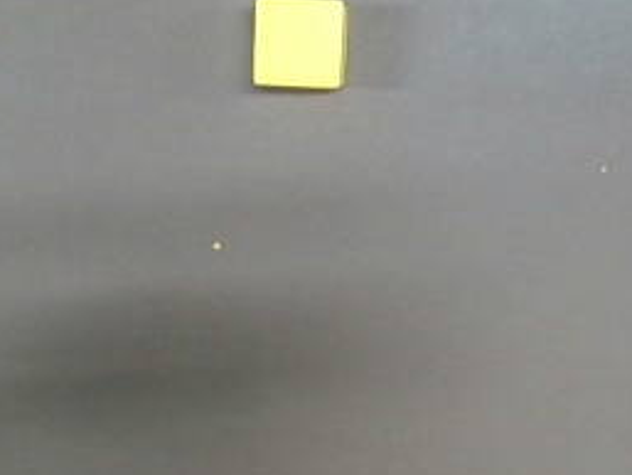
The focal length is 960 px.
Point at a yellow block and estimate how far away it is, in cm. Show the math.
Pixel: (301, 45)
Opposite edges: (252, 44), (347, 44)
Size in pixels = 347 - 252 = 95 px
True size: about 5.4 cm
Depth = focal length * true size / size in pixels = 960 * 5.4 / 95 = 54.6 cm
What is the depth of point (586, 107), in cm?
58.8
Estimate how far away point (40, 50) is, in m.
0.59
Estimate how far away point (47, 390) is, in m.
0.62
